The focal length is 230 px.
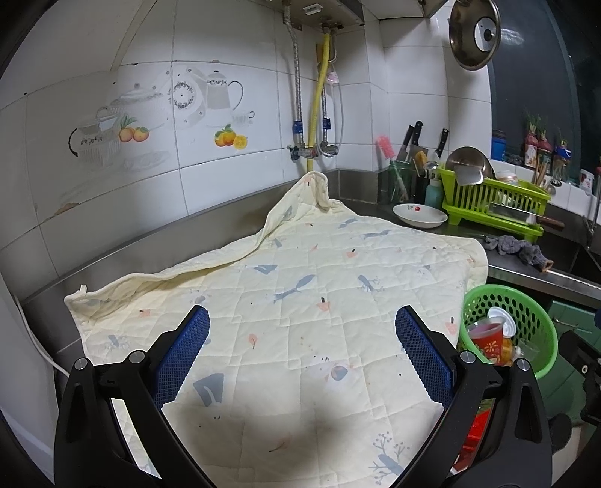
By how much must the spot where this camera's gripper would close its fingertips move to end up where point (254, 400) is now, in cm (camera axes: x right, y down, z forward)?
(-5.4, 14.3, 8.2)

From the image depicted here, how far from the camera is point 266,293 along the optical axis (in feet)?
1.298

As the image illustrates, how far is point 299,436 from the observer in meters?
0.173

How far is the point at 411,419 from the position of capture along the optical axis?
17.3 cm

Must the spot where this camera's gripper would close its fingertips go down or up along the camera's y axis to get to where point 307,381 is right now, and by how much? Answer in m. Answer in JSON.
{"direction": "down", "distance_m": 0.129}

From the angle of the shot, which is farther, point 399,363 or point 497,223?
point 497,223

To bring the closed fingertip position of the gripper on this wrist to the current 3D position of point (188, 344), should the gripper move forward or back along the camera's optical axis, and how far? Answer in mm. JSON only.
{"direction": "back", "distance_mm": 51}

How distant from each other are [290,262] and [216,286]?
16.1 centimetres

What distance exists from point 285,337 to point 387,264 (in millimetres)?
264

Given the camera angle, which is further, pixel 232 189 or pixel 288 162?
pixel 288 162

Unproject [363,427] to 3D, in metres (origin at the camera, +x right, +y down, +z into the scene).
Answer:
(0.063, 0.190, 0.176)

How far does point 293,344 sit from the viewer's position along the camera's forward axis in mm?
292

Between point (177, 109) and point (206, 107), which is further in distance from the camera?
point (206, 107)

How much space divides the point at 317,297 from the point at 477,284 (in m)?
0.383

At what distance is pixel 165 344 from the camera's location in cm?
6.9

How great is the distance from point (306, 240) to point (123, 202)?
1.414ft

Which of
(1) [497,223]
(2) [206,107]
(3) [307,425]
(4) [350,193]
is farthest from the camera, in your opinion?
(4) [350,193]

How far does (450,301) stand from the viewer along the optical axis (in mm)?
333

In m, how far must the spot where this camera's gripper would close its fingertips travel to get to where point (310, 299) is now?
0.251

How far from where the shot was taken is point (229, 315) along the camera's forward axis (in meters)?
0.344

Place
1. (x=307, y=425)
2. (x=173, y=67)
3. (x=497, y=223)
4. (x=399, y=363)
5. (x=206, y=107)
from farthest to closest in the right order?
1. (x=497, y=223)
2. (x=206, y=107)
3. (x=173, y=67)
4. (x=399, y=363)
5. (x=307, y=425)

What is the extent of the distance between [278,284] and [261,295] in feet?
0.132

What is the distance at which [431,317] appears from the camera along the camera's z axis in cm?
30.8

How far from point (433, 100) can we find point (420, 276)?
82.0 centimetres

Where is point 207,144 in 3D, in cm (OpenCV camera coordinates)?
(-21.4, -22.1, 45.9)

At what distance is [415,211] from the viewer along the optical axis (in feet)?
2.376

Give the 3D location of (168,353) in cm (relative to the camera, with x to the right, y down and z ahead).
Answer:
(-4.8, 3.9, 6.6)
